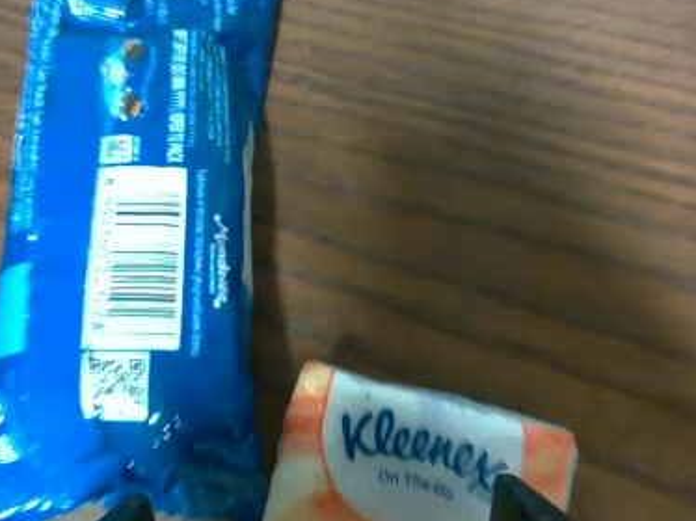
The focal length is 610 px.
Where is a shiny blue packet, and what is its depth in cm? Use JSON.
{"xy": [120, 404], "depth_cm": 10.4}
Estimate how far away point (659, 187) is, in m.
0.151
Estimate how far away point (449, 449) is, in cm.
10.9
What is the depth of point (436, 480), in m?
0.106
